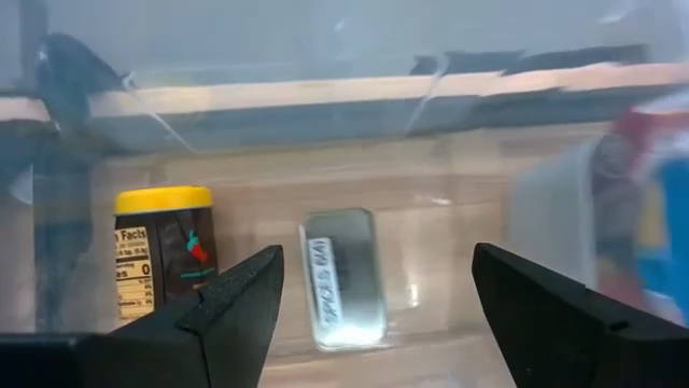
### So in this frame, is the gripper off to the right or the left of the yellow lid?
right

### If the robot picked up the flat silver tin near (343,277), which way would it have to carry it in the image to reach the yellow lid, down or up?
up

### which way from the gripper is the flat silver tin near (343,277) in the image, left or right?
left

### Say the robot moves its gripper 20 centimetres forward in the direction it's pointing. Would the fingertips end up past where they'd be level with the flat silver tin near (343,277)?
yep

